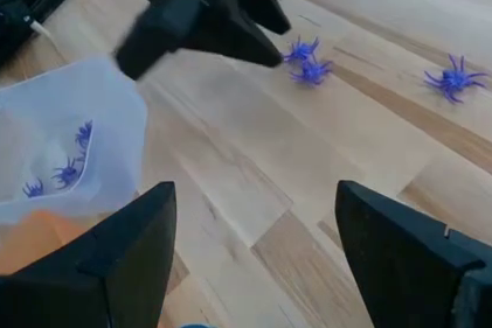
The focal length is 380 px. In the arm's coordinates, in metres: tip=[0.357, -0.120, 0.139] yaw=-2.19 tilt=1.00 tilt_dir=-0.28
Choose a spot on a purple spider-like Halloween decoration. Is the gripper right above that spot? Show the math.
Purple spider-like Halloween decoration: pixel (313, 72)
Going straight down, the gripper lands at: (362, 280)
Gap right in the image ≈ -0.008 m
Gap up in the image ≈ 0.154 m
Image right, in the arm's axes = (cos(yaw), sin(yaw)) = (cos(-2.19), sin(-2.19)) = (-0.580, -0.814)
Image up, in the arm's axes = (-sin(yaw), cos(yaw)) = (0.814, -0.580)
Move = gap right * image right + gap up * image up = -0.008 * (-0.580, -0.814) + 0.154 * (0.814, -0.580) = (0.130, -0.083) m
Goal = tip + move = (0.357, -0.120) + (0.130, -0.083) = (0.487, -0.203) m
Distance to move = sqrt(0.130^2 + (-0.083)^2) = 0.154 m
Lined up (within 0.02 m)? 0.154 >= 0.02, so no
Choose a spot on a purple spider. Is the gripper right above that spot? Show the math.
Purple spider: pixel (456, 81)
Going straight down, the gripper lands at: (362, 280)
Gap right in the image ≈ 0.081 m
Gap up in the image ≈ 0.114 m
Image right, in the arm's axes = (cos(yaw), sin(yaw)) = (cos(-2.19), sin(-2.19)) = (-0.580, -0.814)
Image up, in the arm's axes = (-sin(yaw), cos(yaw)) = (0.814, -0.580)
Move = gap right * image right + gap up * image up = 0.081 * (-0.580, -0.814) + 0.114 * (0.814, -0.580) = (0.046, -0.132) m
Goal = tip + move = (0.357, -0.120) + (0.046, -0.132) = (0.403, -0.252) m
Distance to move = sqrt(0.046^2 + (-0.132)^2) = 0.140 m
Lined up (within 0.02 m)? 0.140 >= 0.02, so no
